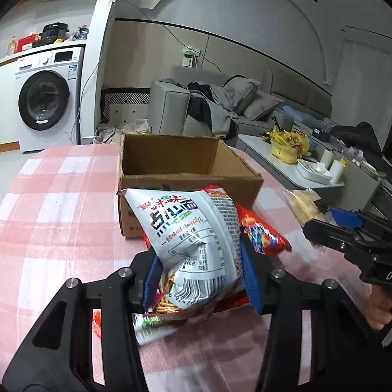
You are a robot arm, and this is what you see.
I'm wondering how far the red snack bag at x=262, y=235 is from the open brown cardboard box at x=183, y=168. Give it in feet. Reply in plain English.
Just about 1.0 feet.
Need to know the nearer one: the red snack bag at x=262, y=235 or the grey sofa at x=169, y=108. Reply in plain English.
Closer: the red snack bag
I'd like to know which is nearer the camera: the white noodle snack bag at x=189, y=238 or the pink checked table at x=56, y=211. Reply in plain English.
That's the white noodle snack bag.
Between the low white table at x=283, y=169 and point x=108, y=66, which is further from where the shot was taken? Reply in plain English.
My answer is point x=108, y=66.
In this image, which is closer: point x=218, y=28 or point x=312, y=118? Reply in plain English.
Closer: point x=218, y=28
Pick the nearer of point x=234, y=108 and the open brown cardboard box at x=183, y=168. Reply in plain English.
The open brown cardboard box at x=183, y=168 is closer to the camera.
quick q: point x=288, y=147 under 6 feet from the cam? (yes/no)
Yes
